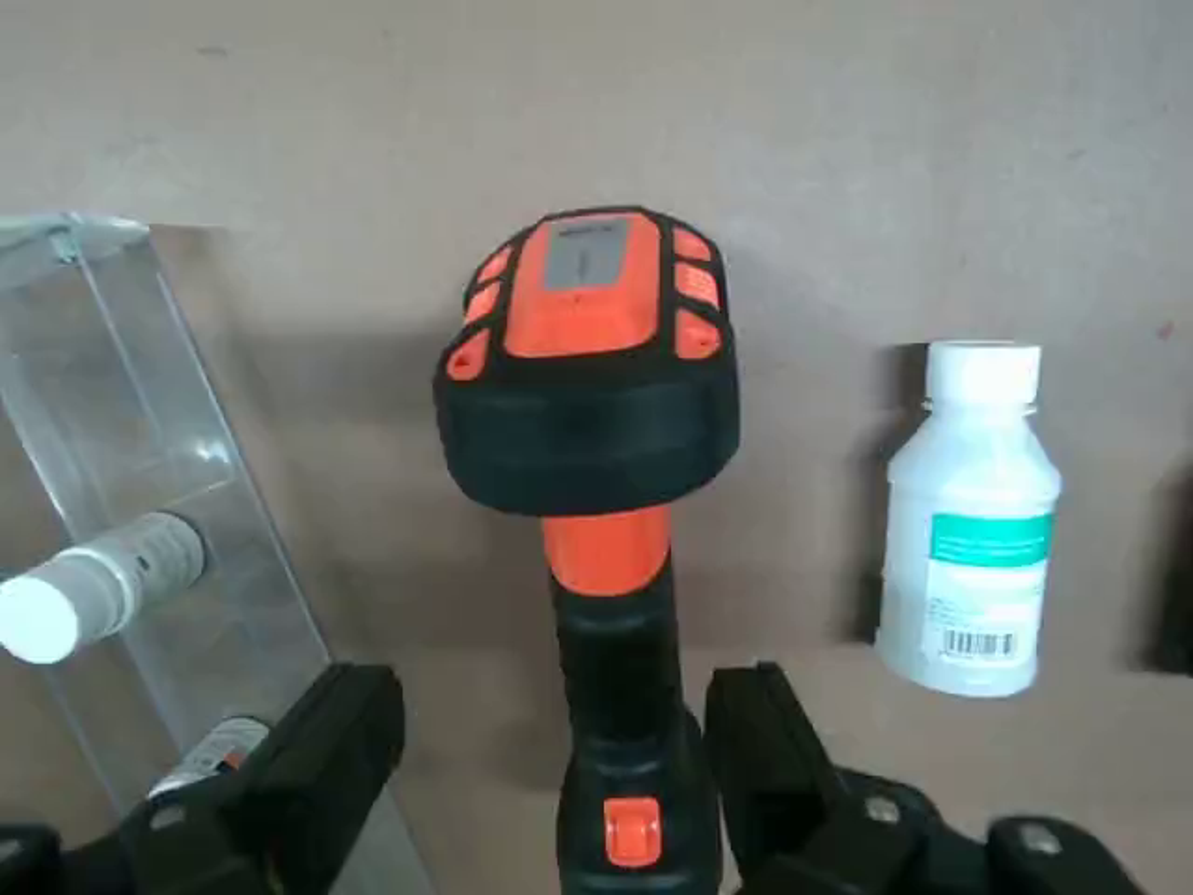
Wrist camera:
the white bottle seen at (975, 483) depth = 19.5 centimetres.
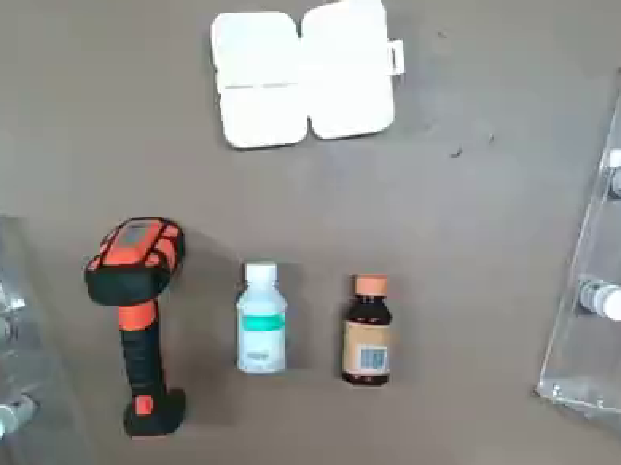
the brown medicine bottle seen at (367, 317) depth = 55.7 centimetres.
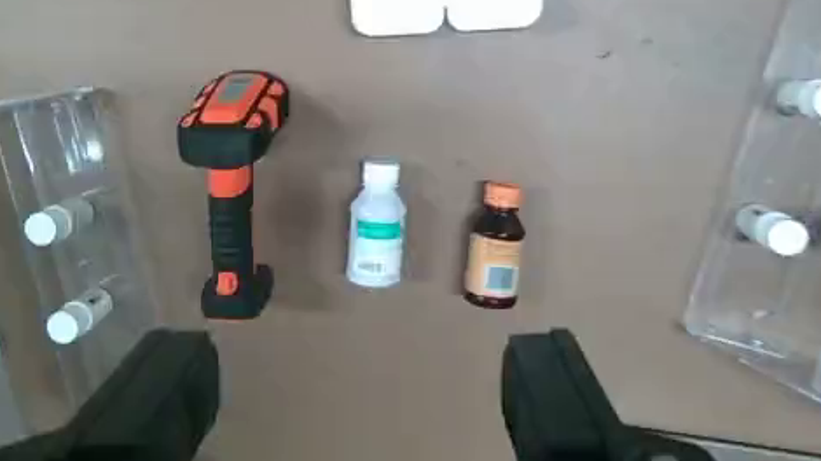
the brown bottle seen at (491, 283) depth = 53.7 centimetres.
